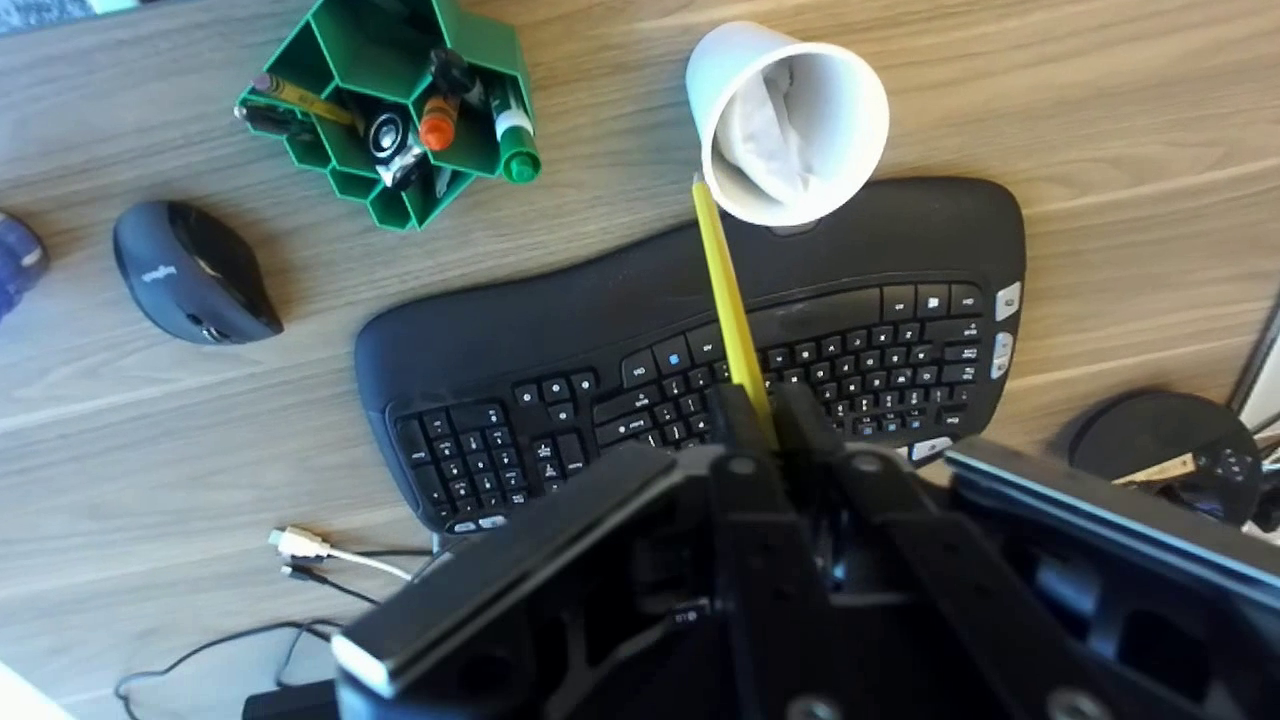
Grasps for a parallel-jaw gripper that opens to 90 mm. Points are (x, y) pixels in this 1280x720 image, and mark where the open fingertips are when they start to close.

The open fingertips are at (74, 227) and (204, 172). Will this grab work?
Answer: No

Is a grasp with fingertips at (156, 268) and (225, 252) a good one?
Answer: No

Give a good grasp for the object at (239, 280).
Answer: [[107, 245], [271, 266]]

